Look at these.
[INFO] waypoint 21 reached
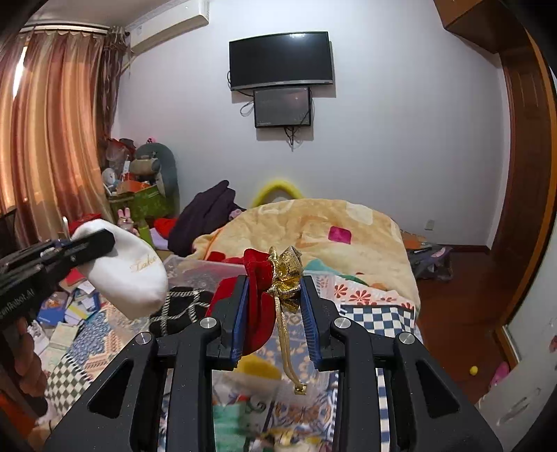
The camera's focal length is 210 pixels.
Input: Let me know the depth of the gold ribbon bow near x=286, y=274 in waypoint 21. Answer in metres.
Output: 0.118 m.
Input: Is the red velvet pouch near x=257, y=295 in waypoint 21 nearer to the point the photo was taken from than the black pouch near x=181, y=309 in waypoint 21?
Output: Yes.
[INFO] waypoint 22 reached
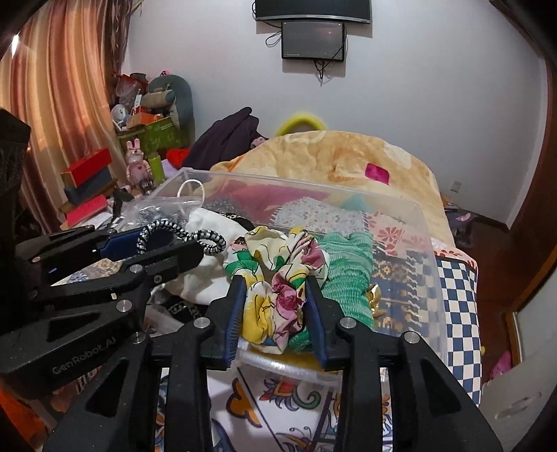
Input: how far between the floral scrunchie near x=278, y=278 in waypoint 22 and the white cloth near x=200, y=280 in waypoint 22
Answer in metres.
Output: 0.059 m.
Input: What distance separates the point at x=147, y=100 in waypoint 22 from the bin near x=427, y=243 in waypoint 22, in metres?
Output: 1.933 m.
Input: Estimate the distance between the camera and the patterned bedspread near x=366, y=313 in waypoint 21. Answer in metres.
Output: 0.280 m.
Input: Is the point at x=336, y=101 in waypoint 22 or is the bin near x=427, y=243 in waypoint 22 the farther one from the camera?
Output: The point at x=336, y=101 in waypoint 22.
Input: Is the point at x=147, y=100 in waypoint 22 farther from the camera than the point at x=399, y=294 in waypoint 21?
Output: Yes.
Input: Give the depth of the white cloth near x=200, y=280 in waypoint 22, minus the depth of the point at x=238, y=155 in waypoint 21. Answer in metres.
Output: -1.423 m.
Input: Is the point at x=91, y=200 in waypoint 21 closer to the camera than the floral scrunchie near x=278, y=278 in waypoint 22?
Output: No.
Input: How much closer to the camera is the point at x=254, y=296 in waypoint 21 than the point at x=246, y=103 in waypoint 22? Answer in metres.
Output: 1.256 m.
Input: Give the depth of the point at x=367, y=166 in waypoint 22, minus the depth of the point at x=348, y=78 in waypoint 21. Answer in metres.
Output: -0.532 m.
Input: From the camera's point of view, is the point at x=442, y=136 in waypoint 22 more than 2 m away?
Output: No.
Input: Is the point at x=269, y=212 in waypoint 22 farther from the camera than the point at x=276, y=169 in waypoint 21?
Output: No.
